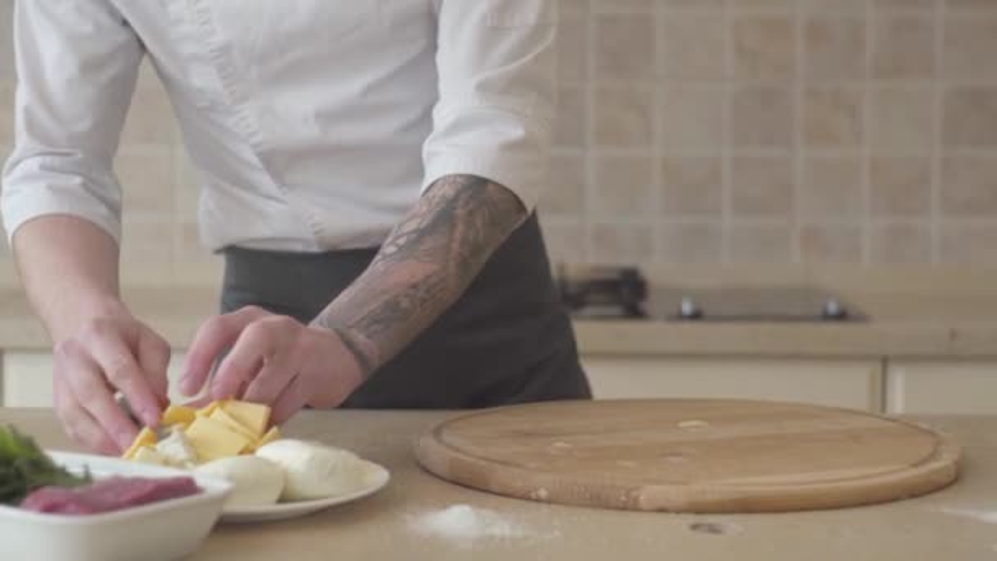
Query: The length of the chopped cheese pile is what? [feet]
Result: 0.4ft
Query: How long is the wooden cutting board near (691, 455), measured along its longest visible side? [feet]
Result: 1.5ft
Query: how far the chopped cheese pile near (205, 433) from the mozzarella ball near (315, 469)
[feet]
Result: 0.4ft
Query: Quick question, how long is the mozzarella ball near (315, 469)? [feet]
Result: 0.3ft
